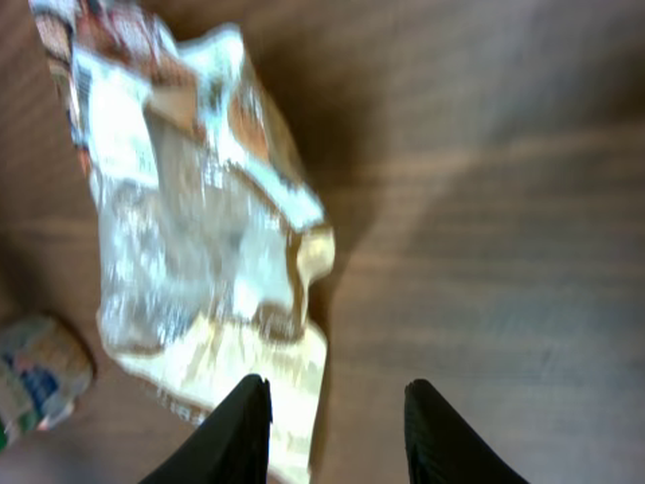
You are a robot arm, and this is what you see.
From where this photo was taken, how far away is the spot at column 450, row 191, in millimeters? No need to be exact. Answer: 140
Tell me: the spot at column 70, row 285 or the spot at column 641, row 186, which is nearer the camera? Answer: spot at column 641, row 186
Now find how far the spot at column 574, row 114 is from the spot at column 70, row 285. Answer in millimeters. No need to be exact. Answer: 297
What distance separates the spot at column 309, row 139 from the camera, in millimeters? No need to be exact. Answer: 159
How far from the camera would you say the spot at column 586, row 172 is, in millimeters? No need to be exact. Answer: 118
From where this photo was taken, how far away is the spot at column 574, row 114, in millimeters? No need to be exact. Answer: 114
